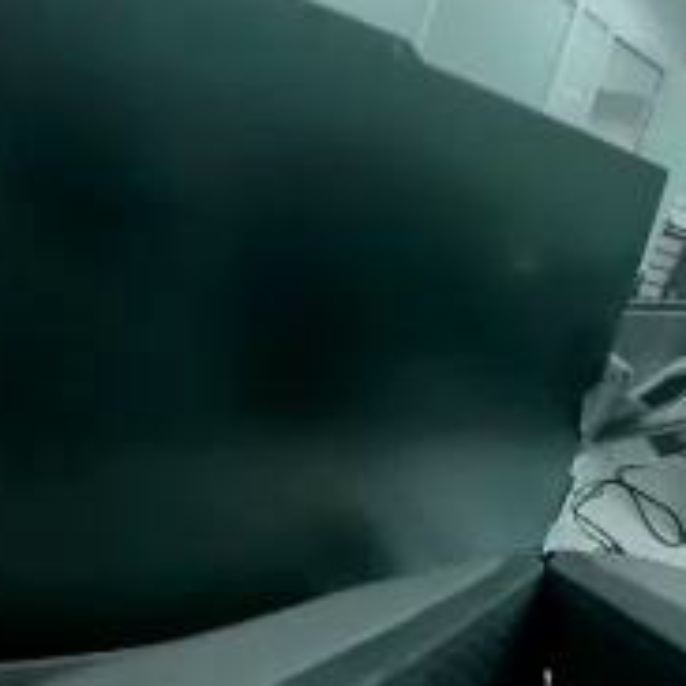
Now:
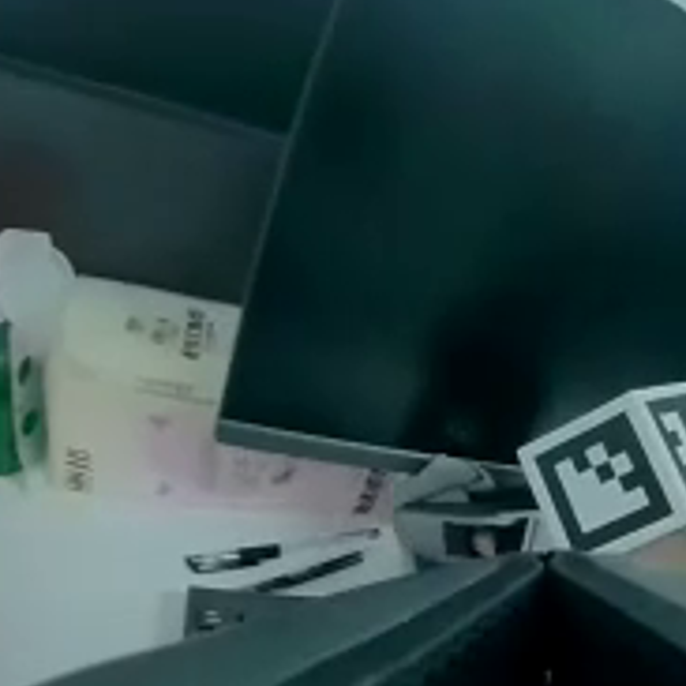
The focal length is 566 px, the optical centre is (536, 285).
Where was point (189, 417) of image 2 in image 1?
out of view
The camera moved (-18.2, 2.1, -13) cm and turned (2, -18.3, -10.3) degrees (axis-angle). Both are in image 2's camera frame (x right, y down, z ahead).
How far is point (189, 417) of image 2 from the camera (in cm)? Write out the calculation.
Same point in image 1: out of view, so can't triangulate
Depth ≈ 33.0 cm
